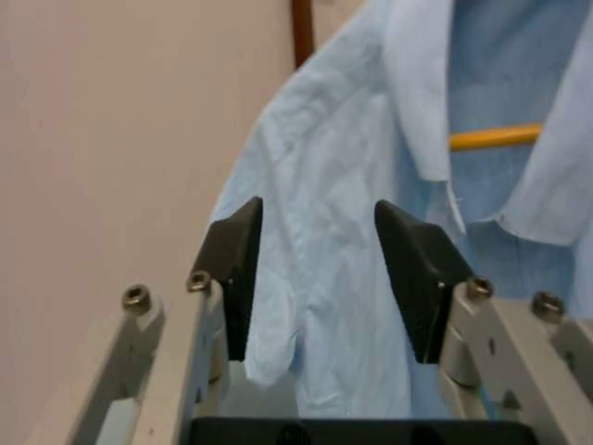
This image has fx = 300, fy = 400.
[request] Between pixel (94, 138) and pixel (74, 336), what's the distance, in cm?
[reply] 23.2 centimetres.
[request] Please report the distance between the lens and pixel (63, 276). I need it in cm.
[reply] 42.7 centimetres.
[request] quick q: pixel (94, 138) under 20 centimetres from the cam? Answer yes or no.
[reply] No.
